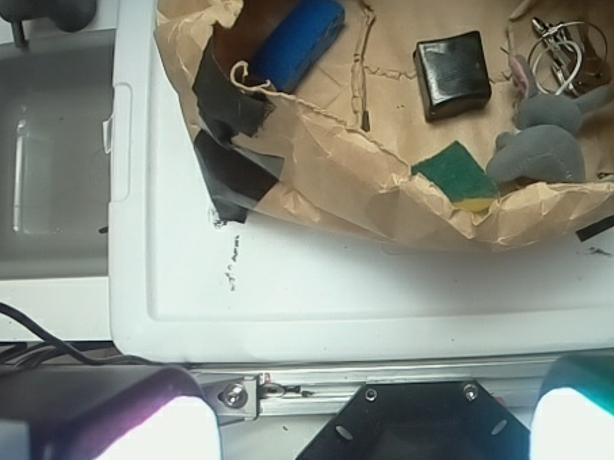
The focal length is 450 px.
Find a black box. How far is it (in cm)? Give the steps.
Position in the image: (453, 73)
Endpoints: (445, 38), (460, 114)
Size in the image = √((460 − 445)² + (114 − 38)²) = 77 px
True size ≈ 4.9 cm
Depth = focal length × true size / size in the image = 450 × 4.9 / 77 = 28.6 cm
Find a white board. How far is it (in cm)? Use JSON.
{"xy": [420, 280], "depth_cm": 29.0}
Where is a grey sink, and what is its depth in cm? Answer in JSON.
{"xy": [22, 166], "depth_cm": 31.6}
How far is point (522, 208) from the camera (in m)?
0.186
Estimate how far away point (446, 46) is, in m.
0.284
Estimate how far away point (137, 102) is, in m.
0.305
